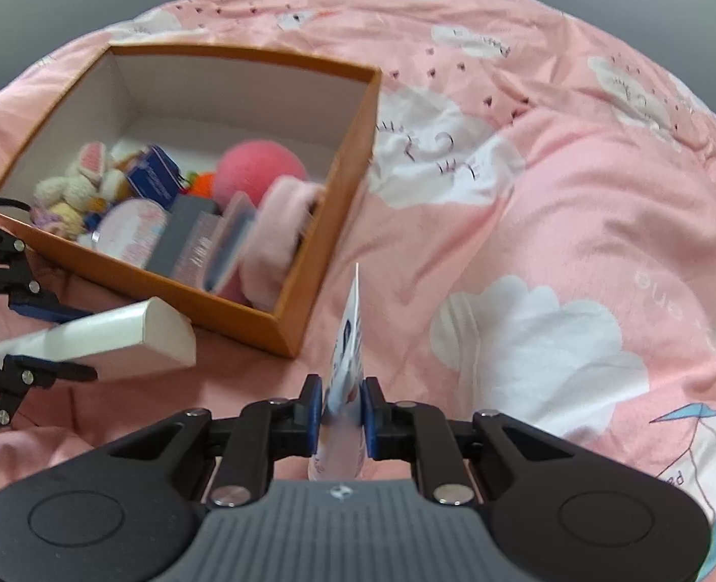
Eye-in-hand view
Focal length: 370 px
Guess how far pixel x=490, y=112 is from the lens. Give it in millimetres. 391 mm
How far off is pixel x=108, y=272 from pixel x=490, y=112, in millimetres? 419 mm
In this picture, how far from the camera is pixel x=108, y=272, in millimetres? 232 mm
